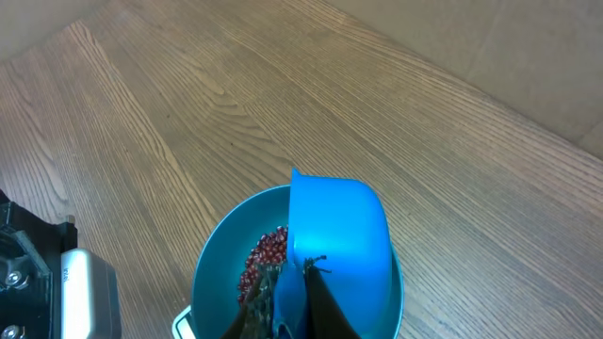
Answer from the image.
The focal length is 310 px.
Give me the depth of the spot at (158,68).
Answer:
0.56m
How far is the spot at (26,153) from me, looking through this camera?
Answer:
0.52m
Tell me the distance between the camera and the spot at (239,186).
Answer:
0.41m
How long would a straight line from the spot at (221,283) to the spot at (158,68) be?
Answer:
0.44m
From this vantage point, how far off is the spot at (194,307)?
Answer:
0.24m
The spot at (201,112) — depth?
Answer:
0.48m
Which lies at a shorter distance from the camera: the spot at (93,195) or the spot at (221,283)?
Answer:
the spot at (221,283)
